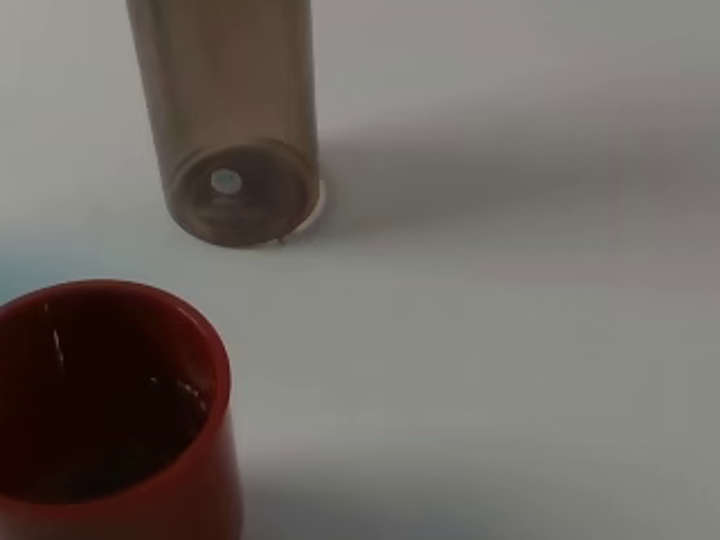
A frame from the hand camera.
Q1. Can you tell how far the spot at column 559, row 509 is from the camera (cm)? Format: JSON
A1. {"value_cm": 44.0}

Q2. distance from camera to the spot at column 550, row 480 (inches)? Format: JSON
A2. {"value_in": 17.6}

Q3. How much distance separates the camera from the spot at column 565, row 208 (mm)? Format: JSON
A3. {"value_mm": 539}

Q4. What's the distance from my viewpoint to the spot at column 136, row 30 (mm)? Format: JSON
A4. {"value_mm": 471}

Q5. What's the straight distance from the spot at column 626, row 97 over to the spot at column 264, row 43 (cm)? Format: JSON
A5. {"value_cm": 18.8}

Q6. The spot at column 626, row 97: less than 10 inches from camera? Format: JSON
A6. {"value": false}

